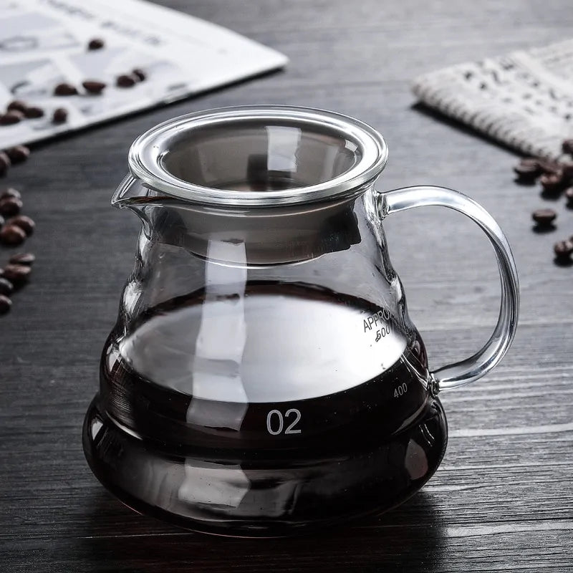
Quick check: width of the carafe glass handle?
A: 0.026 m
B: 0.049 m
B
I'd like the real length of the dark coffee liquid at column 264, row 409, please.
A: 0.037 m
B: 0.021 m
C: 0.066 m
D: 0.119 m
D
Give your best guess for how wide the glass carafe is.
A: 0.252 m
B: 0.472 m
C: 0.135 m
C
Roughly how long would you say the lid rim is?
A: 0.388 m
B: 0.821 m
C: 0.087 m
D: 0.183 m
C
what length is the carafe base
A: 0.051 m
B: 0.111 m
B
